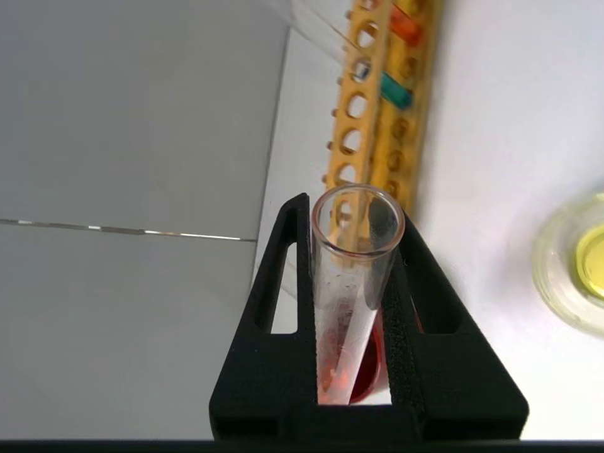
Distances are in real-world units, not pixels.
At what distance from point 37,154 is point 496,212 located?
383 millimetres

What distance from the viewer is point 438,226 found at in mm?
355

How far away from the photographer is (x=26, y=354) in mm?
359

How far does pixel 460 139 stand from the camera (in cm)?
34.6

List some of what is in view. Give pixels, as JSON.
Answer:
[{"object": "near-empty red-stained tube", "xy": [351, 277]}]

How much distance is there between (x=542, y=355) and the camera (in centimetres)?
29.2

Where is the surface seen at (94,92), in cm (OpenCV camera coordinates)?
(-18.7, -12.1, 36.6)

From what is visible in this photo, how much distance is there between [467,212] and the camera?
0.34 m

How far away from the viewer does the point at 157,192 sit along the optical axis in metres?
0.42

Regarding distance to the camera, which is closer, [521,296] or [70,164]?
[521,296]

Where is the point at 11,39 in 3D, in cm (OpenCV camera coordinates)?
(-22.9, -14.8, 31.9)

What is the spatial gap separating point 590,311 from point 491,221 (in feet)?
0.30

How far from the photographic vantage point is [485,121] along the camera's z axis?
33.2 centimetres

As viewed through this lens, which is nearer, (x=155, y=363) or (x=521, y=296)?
(x=521, y=296)

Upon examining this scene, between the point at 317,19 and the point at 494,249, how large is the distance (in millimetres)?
338

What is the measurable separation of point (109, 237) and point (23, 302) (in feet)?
0.29

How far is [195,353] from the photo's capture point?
48.4 centimetres

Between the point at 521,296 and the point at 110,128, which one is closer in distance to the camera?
the point at 521,296
